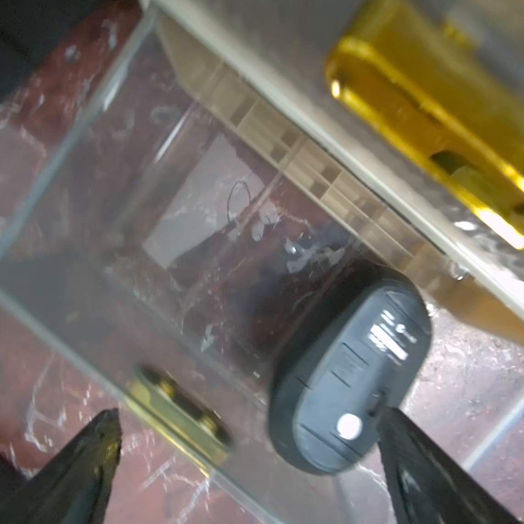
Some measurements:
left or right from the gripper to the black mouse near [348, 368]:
right
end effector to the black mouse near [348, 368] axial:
42 mm
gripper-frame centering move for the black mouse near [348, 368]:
46 mm right / 23 mm down
